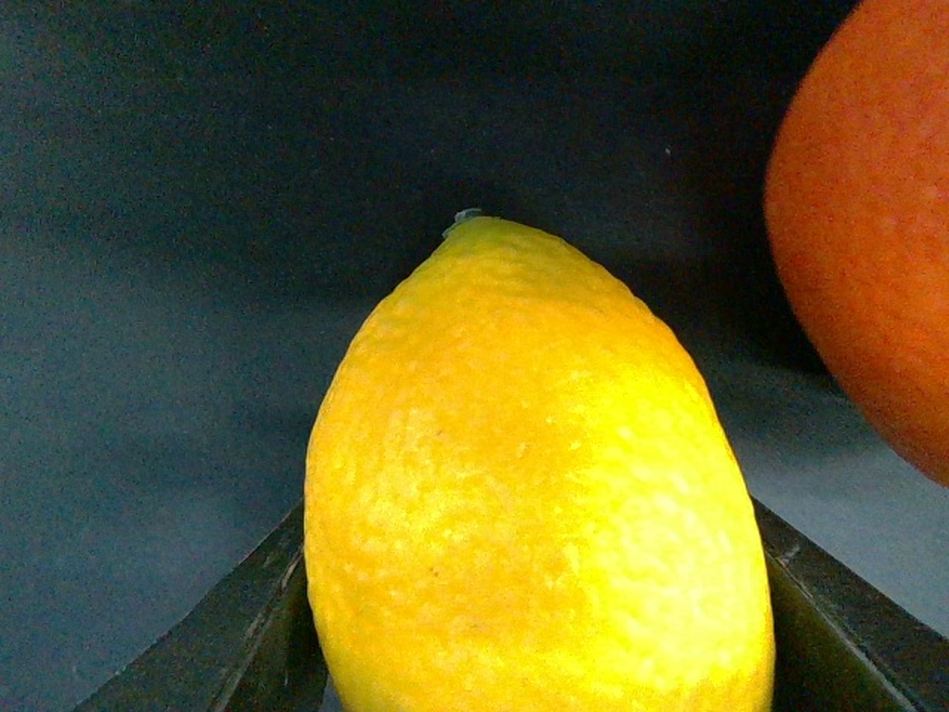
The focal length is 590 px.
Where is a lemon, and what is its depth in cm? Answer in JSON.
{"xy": [534, 475], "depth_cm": 5.9}
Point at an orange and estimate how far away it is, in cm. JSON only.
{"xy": [875, 223], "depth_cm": 6.8}
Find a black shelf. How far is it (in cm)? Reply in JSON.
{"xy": [180, 223], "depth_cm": 11.0}
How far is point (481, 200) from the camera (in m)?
0.11
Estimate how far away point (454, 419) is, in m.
0.06
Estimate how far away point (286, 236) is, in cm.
11.0
